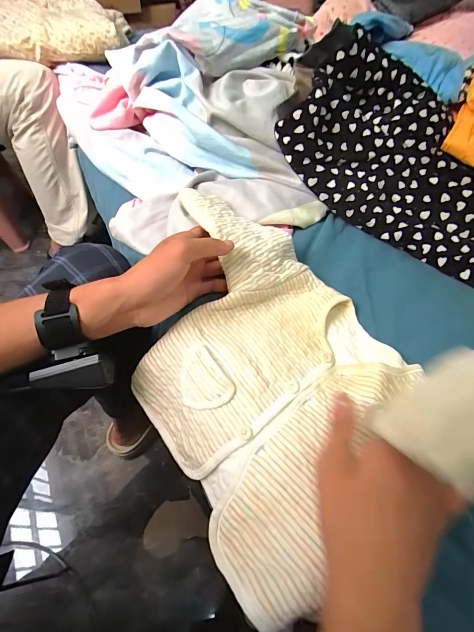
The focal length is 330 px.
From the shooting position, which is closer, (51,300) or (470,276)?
(51,300)

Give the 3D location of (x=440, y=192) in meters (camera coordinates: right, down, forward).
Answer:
(0.305, -0.186, 0.481)

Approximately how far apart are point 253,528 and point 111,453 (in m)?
0.586

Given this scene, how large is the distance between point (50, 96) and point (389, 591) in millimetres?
997

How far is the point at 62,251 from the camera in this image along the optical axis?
39.9 cm

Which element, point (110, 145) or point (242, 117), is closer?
point (242, 117)

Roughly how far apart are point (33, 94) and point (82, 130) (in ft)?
0.868

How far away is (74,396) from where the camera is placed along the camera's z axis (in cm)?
38.3

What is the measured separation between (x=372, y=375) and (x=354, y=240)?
0.747ft

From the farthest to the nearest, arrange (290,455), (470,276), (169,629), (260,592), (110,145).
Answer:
1. (169,629)
2. (110,145)
3. (470,276)
4. (290,455)
5. (260,592)

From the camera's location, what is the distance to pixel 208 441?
328 millimetres

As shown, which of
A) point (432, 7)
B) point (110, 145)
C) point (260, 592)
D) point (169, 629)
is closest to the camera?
point (260, 592)

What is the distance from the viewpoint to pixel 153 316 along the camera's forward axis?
13.30 inches

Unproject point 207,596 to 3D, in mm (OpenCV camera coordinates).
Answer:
(-52, 510, 651)

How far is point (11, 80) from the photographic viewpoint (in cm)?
70.7

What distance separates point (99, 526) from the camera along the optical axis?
0.702 meters

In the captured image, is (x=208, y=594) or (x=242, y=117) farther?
(x=208, y=594)

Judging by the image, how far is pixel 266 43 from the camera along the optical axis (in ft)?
1.668

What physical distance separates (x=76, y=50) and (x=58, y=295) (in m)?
0.752

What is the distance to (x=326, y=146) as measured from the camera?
477mm

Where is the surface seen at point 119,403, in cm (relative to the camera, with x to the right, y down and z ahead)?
(-20.1, 14.8, 59.3)

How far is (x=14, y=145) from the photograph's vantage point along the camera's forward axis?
79.0 cm

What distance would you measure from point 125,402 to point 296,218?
0.420m
